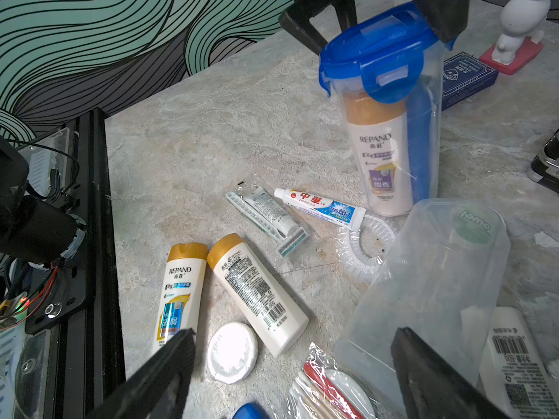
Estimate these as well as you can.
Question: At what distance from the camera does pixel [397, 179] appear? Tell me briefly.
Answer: Maybe 20.1 centimeters.

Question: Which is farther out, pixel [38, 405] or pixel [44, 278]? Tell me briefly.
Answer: pixel [44, 278]

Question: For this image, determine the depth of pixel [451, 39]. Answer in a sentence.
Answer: I'd say 12.9 centimeters.

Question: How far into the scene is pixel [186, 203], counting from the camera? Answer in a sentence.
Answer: It's roughly 32.7 centimeters from the lens.

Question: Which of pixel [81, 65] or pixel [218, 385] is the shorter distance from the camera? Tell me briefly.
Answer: Pixel [218, 385], I think.

